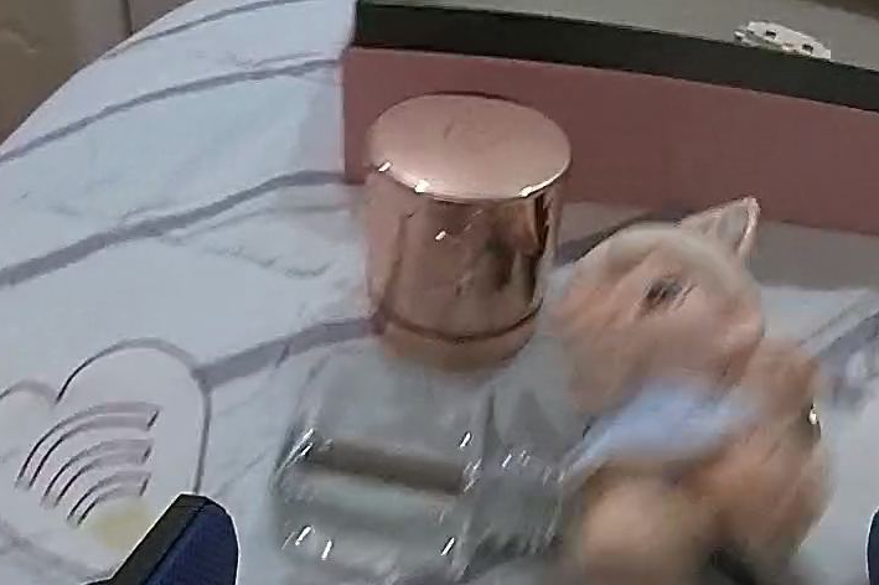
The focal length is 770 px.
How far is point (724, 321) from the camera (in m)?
0.127
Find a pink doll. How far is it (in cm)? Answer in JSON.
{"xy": [697, 451], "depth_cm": 11.6}
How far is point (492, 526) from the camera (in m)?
0.145
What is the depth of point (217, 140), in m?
0.226
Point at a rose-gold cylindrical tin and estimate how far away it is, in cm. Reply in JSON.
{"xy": [463, 184], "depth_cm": 15.3}
